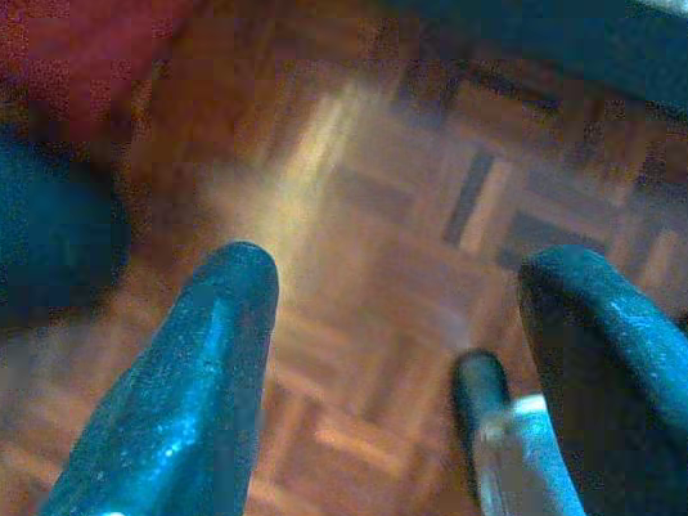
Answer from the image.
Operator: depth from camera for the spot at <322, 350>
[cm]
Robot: 67 cm
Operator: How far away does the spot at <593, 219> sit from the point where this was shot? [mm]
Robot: 632 mm
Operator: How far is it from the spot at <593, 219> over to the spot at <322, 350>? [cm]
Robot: 38 cm
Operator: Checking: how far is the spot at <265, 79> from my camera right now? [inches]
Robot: 27 in
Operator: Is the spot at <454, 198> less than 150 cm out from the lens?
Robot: yes
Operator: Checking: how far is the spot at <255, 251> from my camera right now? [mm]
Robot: 95 mm
